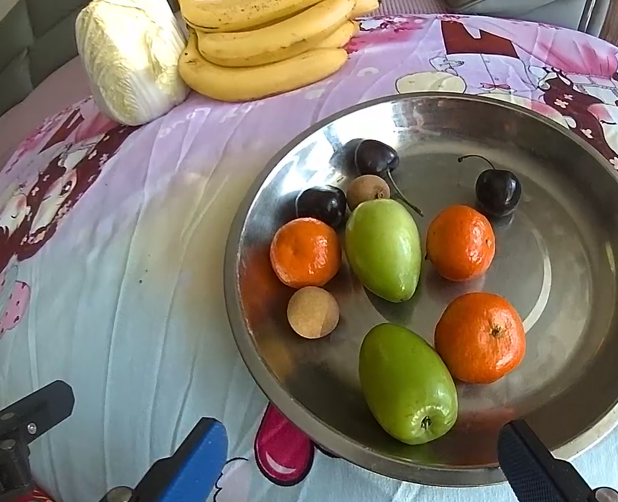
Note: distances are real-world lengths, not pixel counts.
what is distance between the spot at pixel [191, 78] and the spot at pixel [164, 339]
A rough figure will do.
I get 26 centimetres.

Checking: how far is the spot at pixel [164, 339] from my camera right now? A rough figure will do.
The camera is 20 centimetres from the spot at pixel [164, 339].

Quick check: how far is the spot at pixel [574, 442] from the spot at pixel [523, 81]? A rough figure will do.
Roughly 30 centimetres.

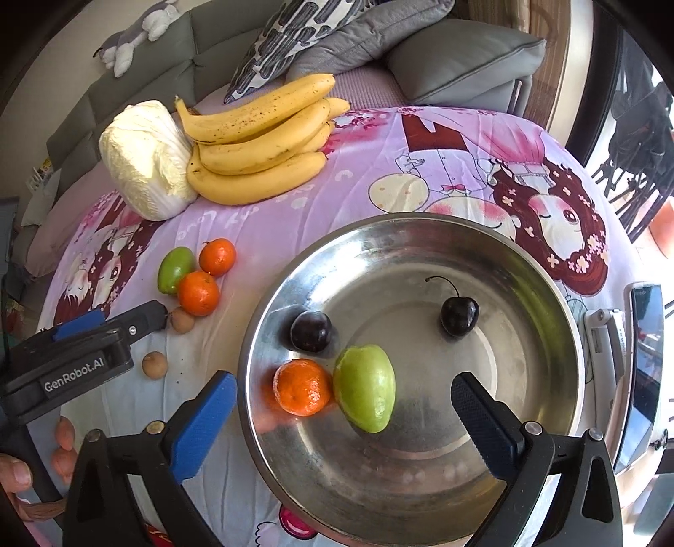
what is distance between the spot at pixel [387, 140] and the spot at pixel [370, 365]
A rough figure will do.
I get 28 centimetres.

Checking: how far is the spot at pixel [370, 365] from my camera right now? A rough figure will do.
The camera is 14 centimetres from the spot at pixel [370, 365].

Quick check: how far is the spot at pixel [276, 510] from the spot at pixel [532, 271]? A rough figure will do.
Roughly 25 centimetres.

